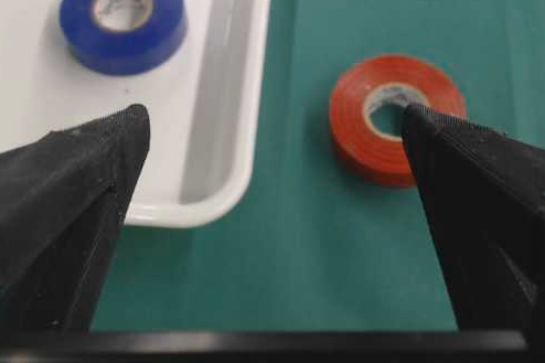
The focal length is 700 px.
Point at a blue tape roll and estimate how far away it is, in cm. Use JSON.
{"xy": [123, 14], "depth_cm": 44.0}
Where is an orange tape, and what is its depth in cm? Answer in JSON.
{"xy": [402, 81], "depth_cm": 39.6}
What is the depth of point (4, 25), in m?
0.446
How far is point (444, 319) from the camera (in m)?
0.343
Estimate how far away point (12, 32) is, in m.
0.444
